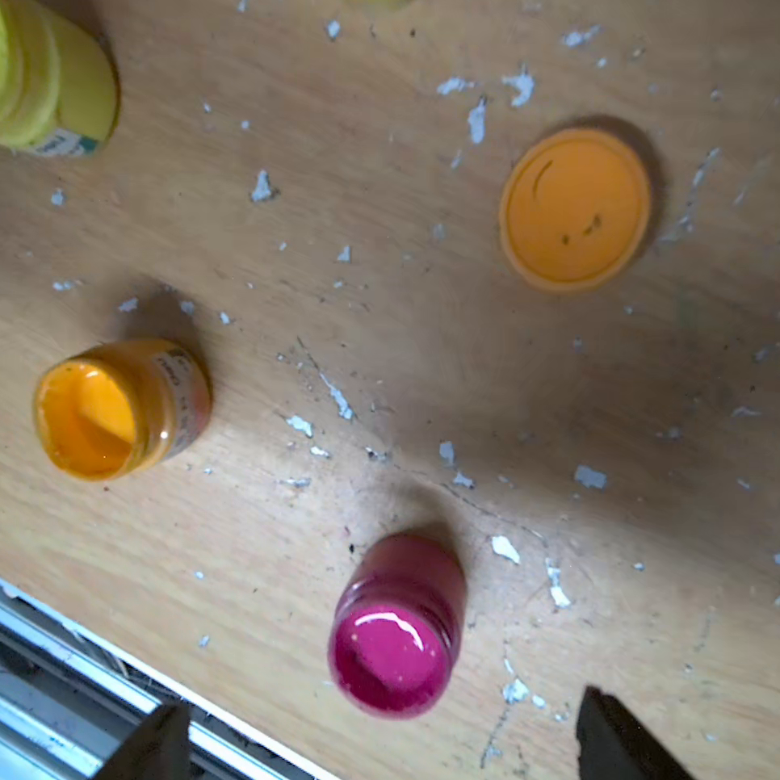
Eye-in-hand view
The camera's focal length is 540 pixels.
(1) Suppose I mirror this picture across its horizontal axis. Would the yellow jar at pixel (122, 402) then appear on the left or right?
Solution: left
(2) If this image were spun half a turn, would the gripper appear right of the orange lid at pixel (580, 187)?
Solution: yes
(3) For the longest reach from an image edge to the orange lid, should the arm enter from the left or right edge?
Solution: left
(4) Viewing this photo on a small screen that starts at the top and scrolls down, which of the yellow jar at pixel (122, 402) or the orange lid comes into view first?
Solution: the orange lid
(5) Shove the magenta paint jar at pixel (396, 631) away from the yellow jar at pixel (122, 402): does it go left or right in this picture?
Solution: right
